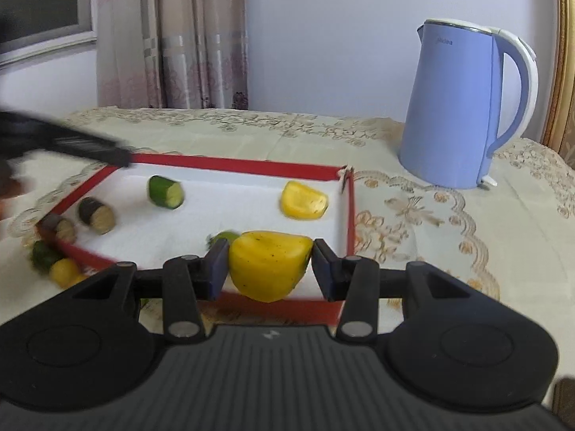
What gripper opening do I need for the green fruit at [165, 192], in m?
0.045 metres, roughly.

Range to the yellow fruit at [267, 262], in m?
Maybe 0.123 metres.

How far apart are the yellow fruit at [267, 262] and the red-rimmed white tray at [227, 194] in real space, point to point, in m?
About 0.236 metres apart.

